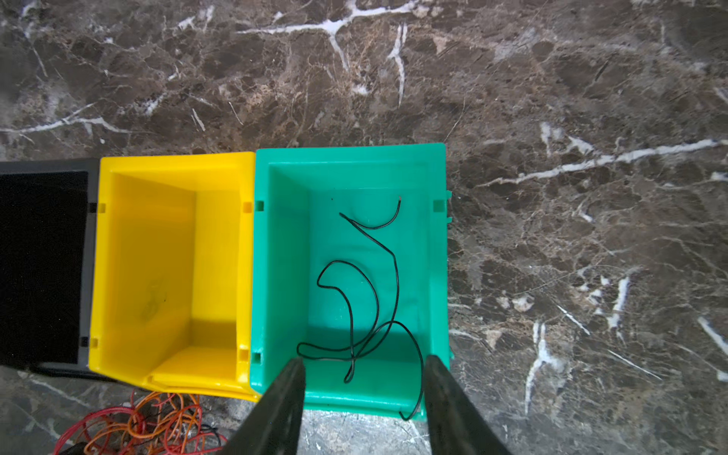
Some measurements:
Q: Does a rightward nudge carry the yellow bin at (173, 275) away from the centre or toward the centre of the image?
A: toward the centre
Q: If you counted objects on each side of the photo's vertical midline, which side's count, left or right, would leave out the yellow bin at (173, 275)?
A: right
